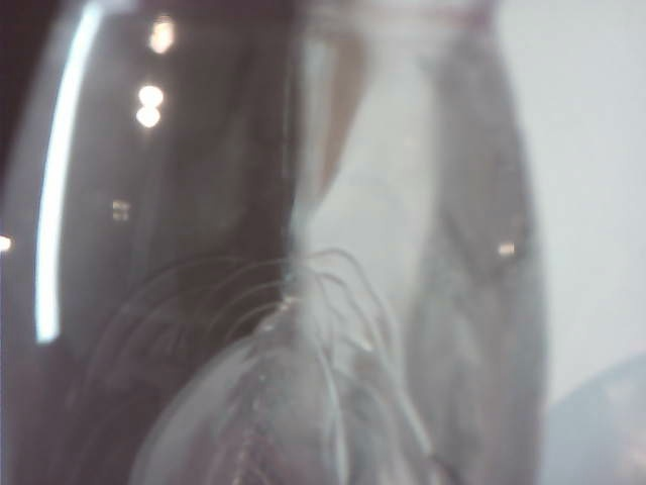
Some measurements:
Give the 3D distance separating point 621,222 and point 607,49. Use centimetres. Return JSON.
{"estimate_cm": 7.6}
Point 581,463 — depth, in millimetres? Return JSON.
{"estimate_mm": 165}
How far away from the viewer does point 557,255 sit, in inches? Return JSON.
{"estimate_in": 7.5}
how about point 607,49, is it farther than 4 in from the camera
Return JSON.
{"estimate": true}
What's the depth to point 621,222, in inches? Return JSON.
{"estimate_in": 6.7}
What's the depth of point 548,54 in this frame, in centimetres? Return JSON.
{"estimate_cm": 21.8}
